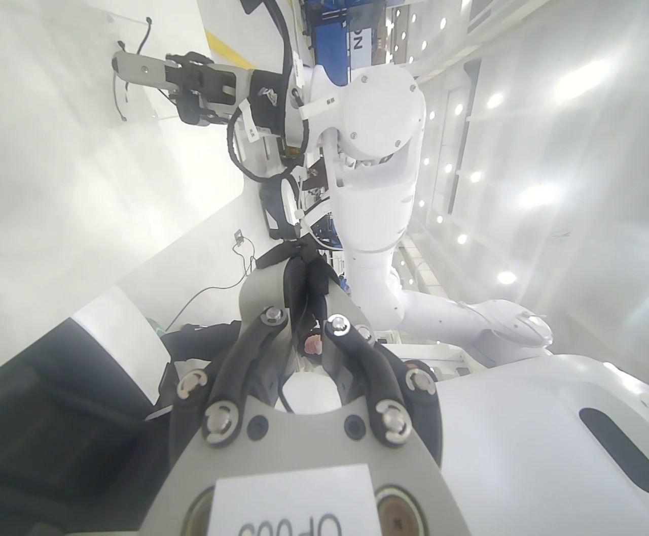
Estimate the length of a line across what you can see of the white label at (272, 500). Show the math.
Real span: about 3.4 cm
Endpoints: (213, 500), (374, 500)
Span in pixels = 374 - 213 = 161 px
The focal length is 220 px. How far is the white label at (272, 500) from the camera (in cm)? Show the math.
Depth = focal length * real span / span in pixels = 220 * 3.4 / 161 = 4.6 cm
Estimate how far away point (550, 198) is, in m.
3.55
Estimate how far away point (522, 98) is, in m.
3.85
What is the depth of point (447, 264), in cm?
550.1
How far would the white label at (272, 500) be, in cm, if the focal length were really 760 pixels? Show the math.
Depth = focal length * real span / span in pixels = 760 * 3.4 / 161 = 16.0 cm
